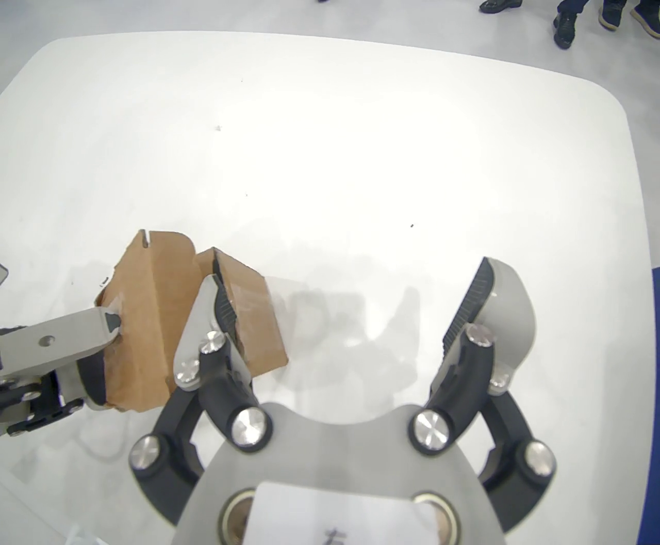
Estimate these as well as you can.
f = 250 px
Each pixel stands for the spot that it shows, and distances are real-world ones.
[request] What is the direct line distance between the spot at 211,303 and the spot at 287,166? Roughly is fine.
[reply] 21cm
[request] What is the direct line distance between the spot at 120,307 and the spot at 158,336? Roughly is fine.
[reply] 4cm
[request] What is the direct line distance between the spot at 594,292 and the spot at 128,479? Roughly is fine.
[reply] 42cm
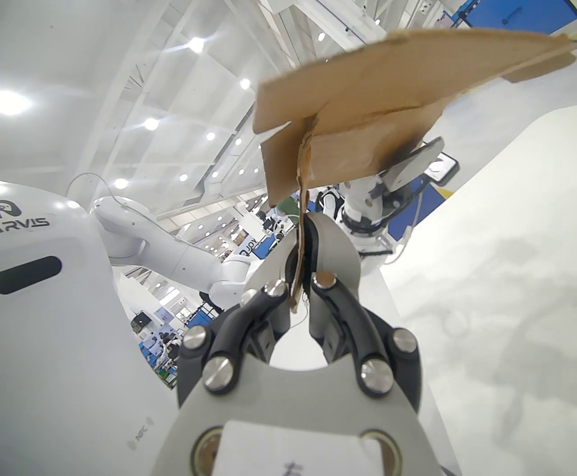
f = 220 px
[request] What is the direct line distance between the bench at 495,252 and the spot at 126,406? Roughly is fine.
[reply] 59cm
[request] What is the direct line distance between the spot at 177,83 and the spot at 138,169? Roughly is fine.
[reply] 200cm
[request] What is the direct line distance between the spot at 103,432 and the spot at 108,423? Roughly is fine.
[reply] 1cm
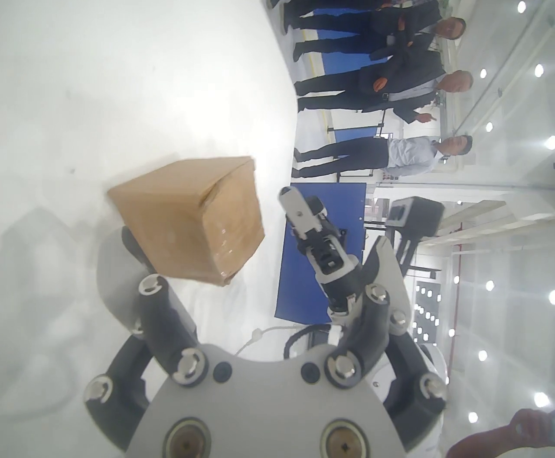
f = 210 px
[request] What is the direct line distance between the spot at 306,143 and the spot at 438,60? Roughly is fine.
[reply] 165cm
[request] What is the direct line distance between the spot at 459,422 and the spot at 480,139? Roughly is fine.
[reply] 613cm
[request] What is the direct line distance between the spot at 243,105 and the spot at 125,40? Roughly is fine.
[reply] 18cm
